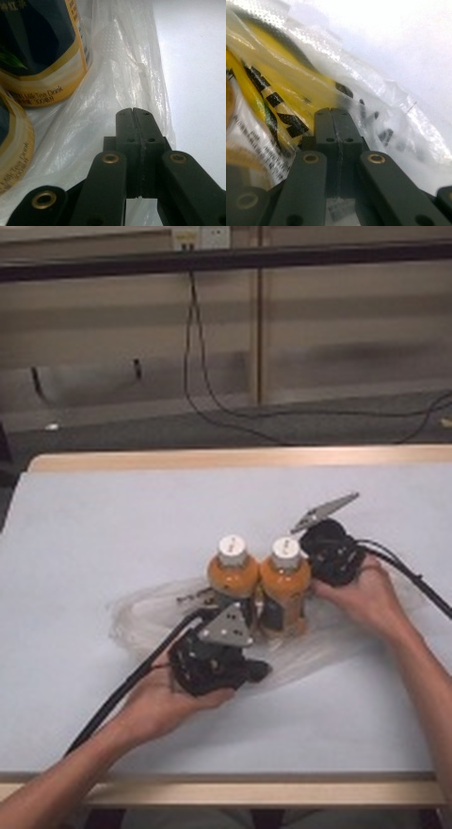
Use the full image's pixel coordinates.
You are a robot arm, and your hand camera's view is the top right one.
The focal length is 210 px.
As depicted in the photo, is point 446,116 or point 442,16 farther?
point 442,16

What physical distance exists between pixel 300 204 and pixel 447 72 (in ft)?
0.393

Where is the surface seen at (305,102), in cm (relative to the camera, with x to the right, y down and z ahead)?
(-1.9, -0.6, 11.3)

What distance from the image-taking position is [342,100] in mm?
114

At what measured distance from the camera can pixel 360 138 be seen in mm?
81

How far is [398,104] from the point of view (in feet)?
0.346

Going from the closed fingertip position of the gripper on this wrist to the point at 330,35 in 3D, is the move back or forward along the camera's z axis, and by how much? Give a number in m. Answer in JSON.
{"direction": "forward", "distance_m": 0.033}

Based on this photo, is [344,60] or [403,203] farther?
[344,60]

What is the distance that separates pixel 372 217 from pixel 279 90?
3.06 inches

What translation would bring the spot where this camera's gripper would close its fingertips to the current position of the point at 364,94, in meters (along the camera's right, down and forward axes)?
(0.019, -0.016, 0.002)

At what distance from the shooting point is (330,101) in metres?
0.115

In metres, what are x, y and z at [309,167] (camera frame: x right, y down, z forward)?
(-0.010, 0.017, 0.065)

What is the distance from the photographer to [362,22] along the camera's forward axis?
0.152 metres

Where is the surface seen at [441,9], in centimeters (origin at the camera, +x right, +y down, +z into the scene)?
(7.1, -7.3, 15.4)

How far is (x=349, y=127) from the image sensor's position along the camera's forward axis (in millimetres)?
88

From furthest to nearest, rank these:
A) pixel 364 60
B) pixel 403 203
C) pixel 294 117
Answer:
pixel 364 60 → pixel 294 117 → pixel 403 203

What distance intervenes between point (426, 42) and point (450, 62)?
2.1cm

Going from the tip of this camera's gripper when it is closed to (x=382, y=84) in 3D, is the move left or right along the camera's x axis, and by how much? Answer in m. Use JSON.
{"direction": "right", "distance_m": 0.028}

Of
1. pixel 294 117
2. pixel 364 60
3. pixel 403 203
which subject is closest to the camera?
pixel 403 203

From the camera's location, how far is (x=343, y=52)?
0.126 m

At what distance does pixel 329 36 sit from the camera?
0.142 meters

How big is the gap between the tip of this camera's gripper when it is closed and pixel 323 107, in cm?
1.0

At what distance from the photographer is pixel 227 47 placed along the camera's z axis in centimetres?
11.6

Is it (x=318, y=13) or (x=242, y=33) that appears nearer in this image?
(x=242, y=33)

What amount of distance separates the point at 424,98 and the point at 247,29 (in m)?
0.115

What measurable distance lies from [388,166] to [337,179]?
0.021 meters
